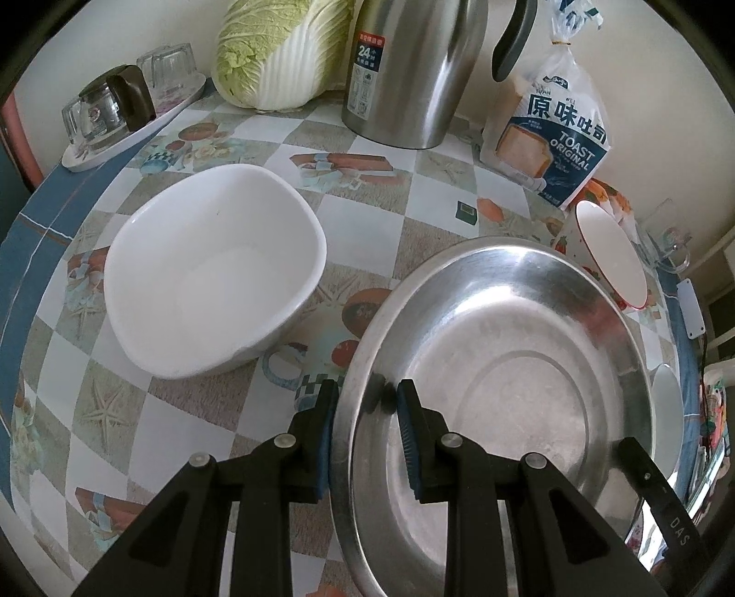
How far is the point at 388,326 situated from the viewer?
10.8 centimetres

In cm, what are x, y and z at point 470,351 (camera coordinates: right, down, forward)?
(5.7, 2.0, 14.6)

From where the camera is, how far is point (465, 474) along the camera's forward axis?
61mm

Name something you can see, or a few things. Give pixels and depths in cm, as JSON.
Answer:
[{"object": "wide metal basin", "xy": [506, 391], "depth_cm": 14.1}, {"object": "checked tablecloth", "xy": [368, 197], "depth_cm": 21.6}, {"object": "white bowl", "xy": [211, 270], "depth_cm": 17.0}]

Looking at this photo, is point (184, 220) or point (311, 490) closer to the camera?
point (311, 490)

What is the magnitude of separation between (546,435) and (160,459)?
0.232 m

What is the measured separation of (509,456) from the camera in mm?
126

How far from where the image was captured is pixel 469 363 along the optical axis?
0.143 m

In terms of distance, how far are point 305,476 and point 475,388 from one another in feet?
0.340

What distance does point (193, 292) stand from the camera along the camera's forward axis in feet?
0.530

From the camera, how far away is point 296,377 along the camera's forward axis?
15.4 cm

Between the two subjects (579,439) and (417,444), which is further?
(579,439)

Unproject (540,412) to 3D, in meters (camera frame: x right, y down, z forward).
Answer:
(0.105, 0.058, 0.139)

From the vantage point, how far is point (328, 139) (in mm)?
245

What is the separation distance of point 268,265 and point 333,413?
119 mm

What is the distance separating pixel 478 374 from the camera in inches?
5.59

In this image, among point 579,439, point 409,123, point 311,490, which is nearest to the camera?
point 311,490

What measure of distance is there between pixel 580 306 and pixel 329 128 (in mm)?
292
